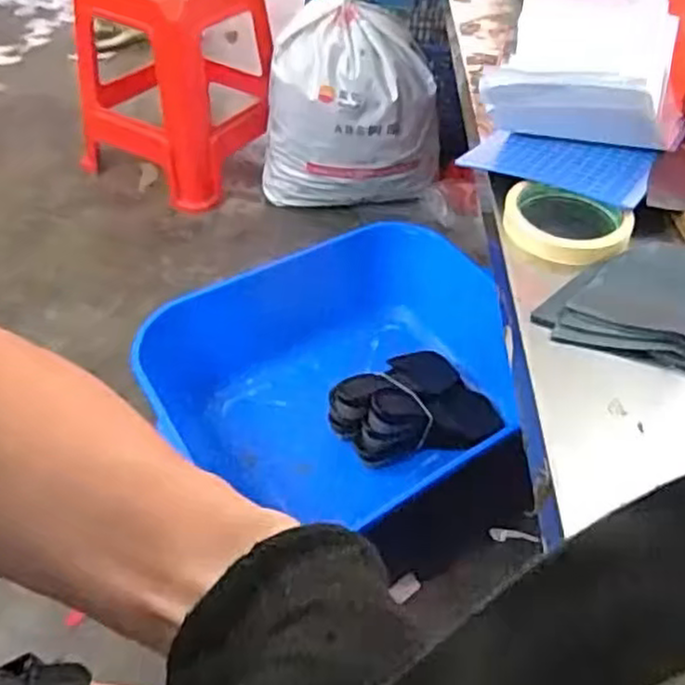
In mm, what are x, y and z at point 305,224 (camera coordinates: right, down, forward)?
(-85, -298, 1704)

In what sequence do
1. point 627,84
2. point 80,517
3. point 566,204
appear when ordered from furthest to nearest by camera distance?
point 566,204, point 627,84, point 80,517

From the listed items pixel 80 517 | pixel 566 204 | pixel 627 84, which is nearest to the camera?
pixel 80 517

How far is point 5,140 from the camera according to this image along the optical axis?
75.31 inches

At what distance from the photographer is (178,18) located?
142.3cm

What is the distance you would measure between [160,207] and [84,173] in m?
0.252

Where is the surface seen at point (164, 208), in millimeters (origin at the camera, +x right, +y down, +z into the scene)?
(-412, -332, 1704)

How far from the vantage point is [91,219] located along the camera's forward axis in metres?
1.739

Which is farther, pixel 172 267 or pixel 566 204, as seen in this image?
pixel 172 267

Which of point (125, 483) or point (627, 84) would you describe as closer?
point (125, 483)

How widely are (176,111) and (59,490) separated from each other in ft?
4.688

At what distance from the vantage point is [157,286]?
153.5cm

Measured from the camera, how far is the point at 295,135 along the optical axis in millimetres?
1524

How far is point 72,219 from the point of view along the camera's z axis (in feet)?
5.768

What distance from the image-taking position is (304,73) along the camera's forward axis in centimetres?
146.1

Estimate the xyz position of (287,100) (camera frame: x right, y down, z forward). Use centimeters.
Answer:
(-11.8, -53.4, 150.0)

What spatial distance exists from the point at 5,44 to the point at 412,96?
1591 millimetres

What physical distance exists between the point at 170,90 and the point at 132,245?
350mm

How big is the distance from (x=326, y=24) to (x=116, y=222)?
2.230 ft

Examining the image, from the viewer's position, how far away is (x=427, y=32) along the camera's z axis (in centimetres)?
163.5

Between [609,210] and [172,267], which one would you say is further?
[172,267]

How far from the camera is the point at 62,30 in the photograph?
2390mm

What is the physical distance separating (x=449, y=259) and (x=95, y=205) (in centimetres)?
90.0
